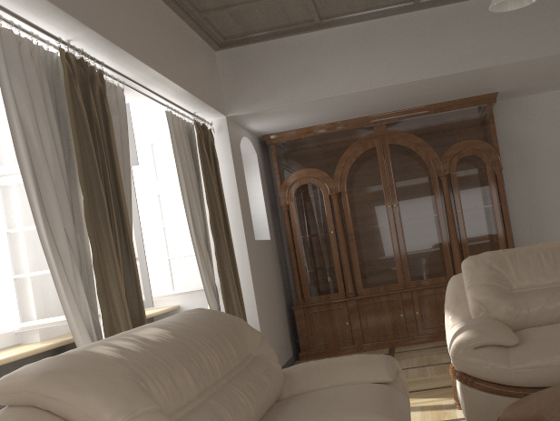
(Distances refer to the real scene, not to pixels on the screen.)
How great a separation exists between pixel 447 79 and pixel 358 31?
855 mm

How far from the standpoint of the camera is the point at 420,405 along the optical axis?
16.4 ft

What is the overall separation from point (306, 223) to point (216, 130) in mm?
1734

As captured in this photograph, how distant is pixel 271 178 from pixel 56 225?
204 inches

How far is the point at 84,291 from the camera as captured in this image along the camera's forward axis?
12.1 ft

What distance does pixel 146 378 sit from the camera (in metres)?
2.27

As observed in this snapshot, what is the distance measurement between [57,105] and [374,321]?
4.82 meters

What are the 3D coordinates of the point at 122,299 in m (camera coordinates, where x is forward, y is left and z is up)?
(3.79, 0.74, -0.42)

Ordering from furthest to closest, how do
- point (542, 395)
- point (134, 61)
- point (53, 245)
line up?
point (134, 61)
point (53, 245)
point (542, 395)

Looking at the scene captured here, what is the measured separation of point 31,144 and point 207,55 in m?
3.17

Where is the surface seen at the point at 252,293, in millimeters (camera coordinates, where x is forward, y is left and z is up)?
(6723, 228, -692)

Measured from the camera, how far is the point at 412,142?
7.98 meters

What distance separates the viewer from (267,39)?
6724 millimetres

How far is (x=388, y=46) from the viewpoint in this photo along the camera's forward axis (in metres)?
6.61

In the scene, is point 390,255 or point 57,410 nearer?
point 57,410

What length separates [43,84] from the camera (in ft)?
12.2

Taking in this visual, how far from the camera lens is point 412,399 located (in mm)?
5241

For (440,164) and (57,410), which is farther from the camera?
(440,164)

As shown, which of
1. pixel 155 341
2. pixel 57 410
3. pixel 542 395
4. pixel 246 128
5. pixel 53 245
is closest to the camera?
pixel 57 410

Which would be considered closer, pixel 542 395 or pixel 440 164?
pixel 542 395

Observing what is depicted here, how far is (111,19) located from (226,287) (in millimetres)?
2513

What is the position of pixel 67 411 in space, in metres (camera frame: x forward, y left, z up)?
(2.02, 0.54, -0.51)

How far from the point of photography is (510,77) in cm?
714
